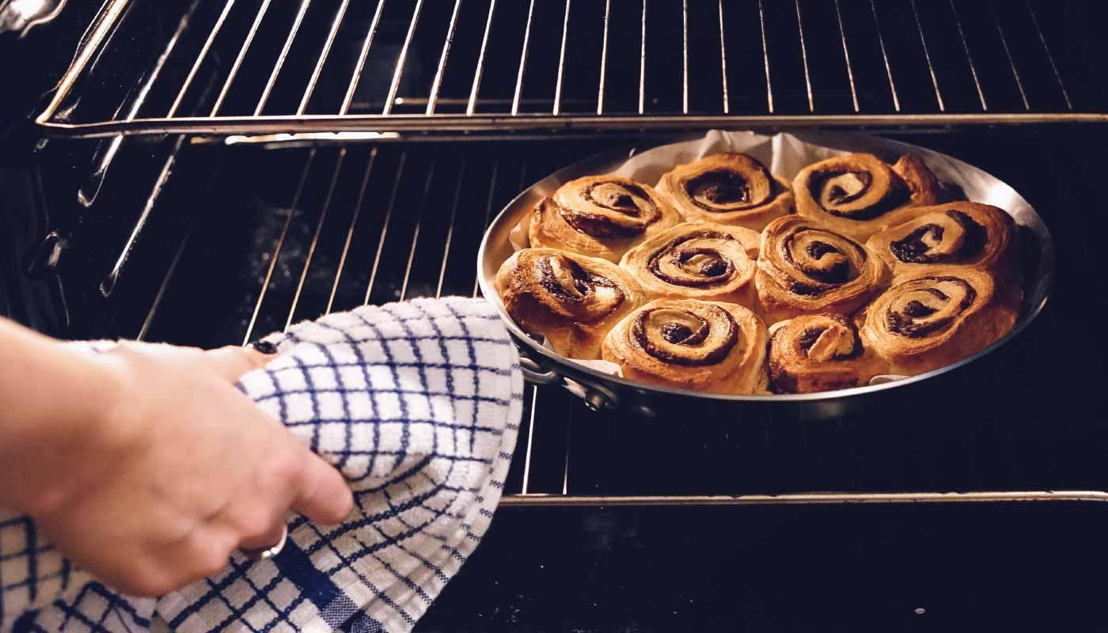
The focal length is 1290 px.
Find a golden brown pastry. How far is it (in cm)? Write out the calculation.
Position in the image: (692, 346)
Opposite edges: (605, 339), (764, 353)
Size in pixels = √((764 − 605)² + (353 − 339)²) = 160 px
Actual size ≈ 7.7 cm
Distance from the camera = focal length × actual size ÷ size in pixels = 1290 × 7.7 ÷ 160 = 62.1 cm
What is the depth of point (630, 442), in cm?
65.2
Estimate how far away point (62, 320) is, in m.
0.595
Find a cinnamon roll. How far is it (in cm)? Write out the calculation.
Position in the image: (936, 318)
Opposite edges: (862, 337), (1016, 303)
Size in pixels = √((1016 − 862)² + (337 − 303)²) = 158 px
Actual size ≈ 7.5 cm
Distance from the camera = focal length × actual size ÷ size in pixels = 1290 × 7.5 ÷ 158 = 61.2 cm
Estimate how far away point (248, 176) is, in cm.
82.7
